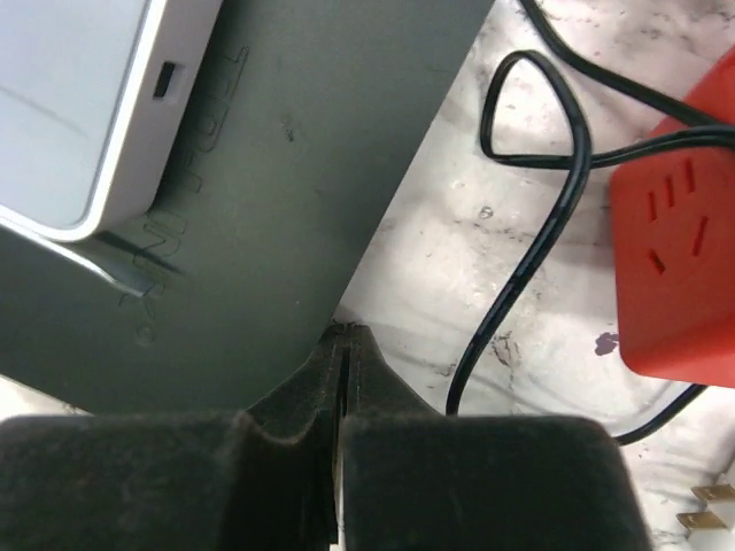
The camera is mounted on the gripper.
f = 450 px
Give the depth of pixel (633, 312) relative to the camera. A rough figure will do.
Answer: 11 centimeters.
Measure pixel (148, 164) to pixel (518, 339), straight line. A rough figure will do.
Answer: 12 centimeters.
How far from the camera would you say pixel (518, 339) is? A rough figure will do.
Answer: 15 centimeters.
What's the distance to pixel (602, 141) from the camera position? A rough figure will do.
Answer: 13 centimeters.
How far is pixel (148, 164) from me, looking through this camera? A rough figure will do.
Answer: 10 centimeters.
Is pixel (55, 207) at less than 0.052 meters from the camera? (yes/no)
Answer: No.
